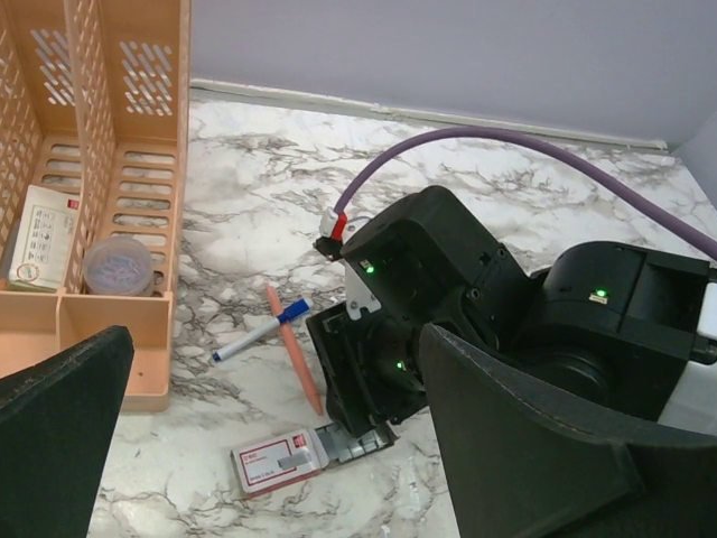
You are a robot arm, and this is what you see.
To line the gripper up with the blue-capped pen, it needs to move 3 cm left.
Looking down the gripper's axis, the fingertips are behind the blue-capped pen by 17 cm.
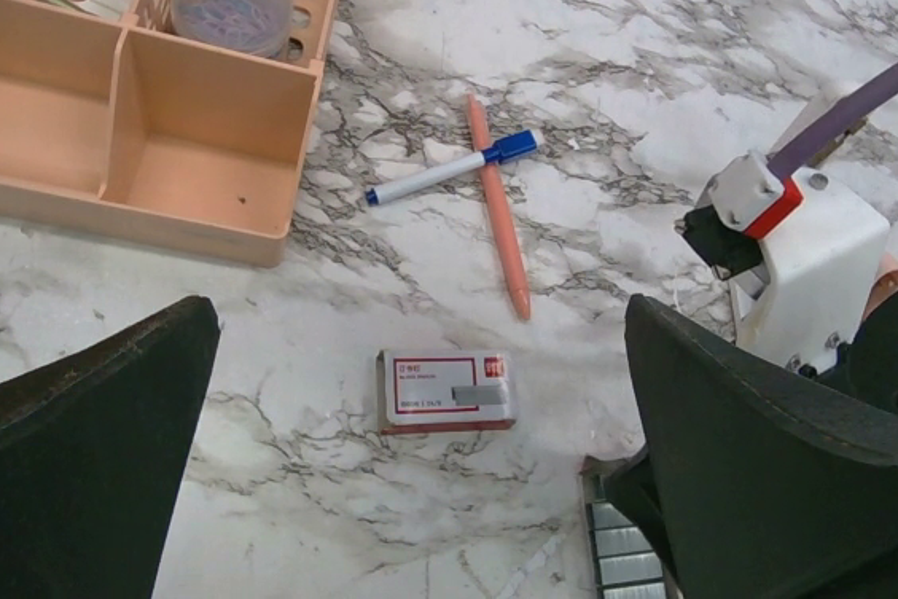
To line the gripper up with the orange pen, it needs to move 3 cm right.
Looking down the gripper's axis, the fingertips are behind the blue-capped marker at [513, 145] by 21 cm.
